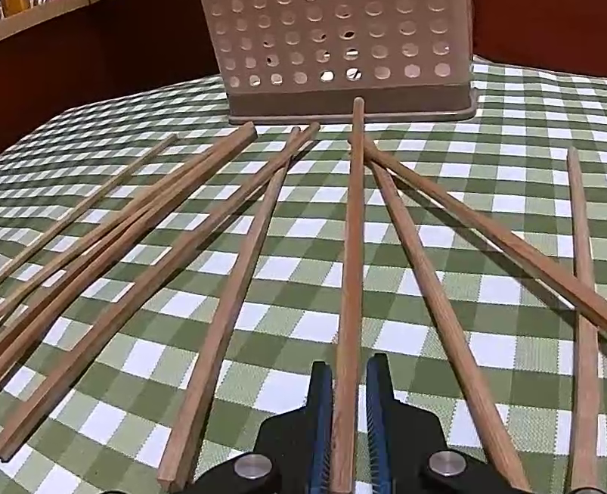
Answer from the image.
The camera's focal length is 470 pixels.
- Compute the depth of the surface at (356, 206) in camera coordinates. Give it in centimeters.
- I'd say 20.5 centimeters.
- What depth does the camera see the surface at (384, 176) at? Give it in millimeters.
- 224 millimeters from the camera.
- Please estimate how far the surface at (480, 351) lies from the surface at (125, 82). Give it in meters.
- The distance is about 0.997 meters.
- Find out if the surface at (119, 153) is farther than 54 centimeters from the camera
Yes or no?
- No.
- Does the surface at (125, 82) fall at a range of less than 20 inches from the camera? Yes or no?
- No.
